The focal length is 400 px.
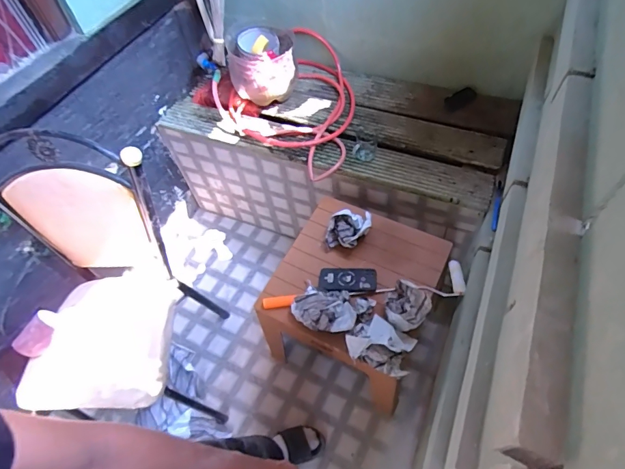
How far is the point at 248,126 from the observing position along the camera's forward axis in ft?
4.897

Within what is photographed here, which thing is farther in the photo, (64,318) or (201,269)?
(201,269)

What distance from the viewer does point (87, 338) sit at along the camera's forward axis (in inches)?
43.89

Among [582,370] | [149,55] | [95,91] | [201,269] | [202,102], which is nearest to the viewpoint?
[582,370]

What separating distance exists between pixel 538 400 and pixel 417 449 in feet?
3.591

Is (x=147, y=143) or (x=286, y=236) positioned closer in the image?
(x=147, y=143)

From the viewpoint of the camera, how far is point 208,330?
65.23 inches

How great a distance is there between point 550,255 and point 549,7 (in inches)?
42.15

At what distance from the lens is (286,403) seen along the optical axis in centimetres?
148.8

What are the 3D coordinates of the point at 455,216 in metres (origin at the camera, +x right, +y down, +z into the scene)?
(0.472, -0.060, 1.306)

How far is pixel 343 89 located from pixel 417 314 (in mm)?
963

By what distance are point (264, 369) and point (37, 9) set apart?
129.3cm

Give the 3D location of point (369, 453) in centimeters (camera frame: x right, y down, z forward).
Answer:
(19.9, 74.9, 137.2)

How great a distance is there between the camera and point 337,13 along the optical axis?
1495 mm

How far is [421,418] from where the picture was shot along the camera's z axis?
1393 millimetres

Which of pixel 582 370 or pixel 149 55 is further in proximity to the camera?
pixel 149 55

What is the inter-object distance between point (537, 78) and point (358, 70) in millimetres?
695

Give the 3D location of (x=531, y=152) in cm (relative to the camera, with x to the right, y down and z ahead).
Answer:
(52.4, -19.5, 93.8)

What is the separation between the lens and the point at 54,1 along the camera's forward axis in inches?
41.61

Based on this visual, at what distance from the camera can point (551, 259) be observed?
1.555 feet

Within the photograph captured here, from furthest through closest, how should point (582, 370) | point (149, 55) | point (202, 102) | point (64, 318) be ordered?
point (202, 102) > point (149, 55) > point (64, 318) > point (582, 370)

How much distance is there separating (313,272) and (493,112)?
0.841m

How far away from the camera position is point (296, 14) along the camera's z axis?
1.531m
